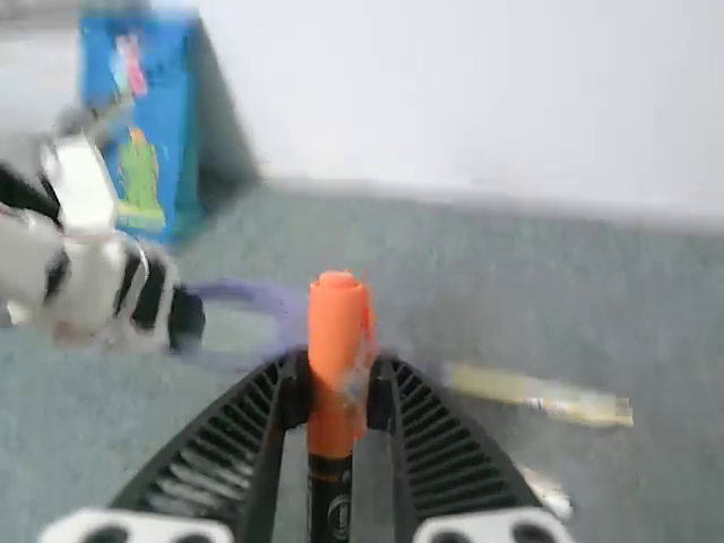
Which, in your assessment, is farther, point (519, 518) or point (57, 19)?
point (57, 19)

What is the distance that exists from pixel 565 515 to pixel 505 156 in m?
0.361

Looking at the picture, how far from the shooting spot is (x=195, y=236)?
69.3cm

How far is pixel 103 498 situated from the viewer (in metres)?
0.428

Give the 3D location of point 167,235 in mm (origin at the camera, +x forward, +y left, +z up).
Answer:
(662, 265, 48)

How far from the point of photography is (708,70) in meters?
0.427

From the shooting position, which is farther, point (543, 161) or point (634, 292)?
point (543, 161)

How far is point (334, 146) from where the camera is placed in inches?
25.49

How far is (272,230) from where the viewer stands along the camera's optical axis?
2.181ft

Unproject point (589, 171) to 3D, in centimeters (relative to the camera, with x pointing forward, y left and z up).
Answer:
(52.8, -22.4, 10.5)

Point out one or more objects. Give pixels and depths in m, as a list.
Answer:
- orange marker [336,328]: 0.125 m

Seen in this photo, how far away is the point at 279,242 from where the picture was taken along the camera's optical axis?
0.641 m

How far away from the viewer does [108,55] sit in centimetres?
65.7

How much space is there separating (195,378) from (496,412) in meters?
0.290

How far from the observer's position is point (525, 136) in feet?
1.745

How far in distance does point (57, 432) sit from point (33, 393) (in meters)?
0.077

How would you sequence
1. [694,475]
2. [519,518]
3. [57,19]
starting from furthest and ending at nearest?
[57,19] → [694,475] → [519,518]

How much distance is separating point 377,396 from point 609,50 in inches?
17.57
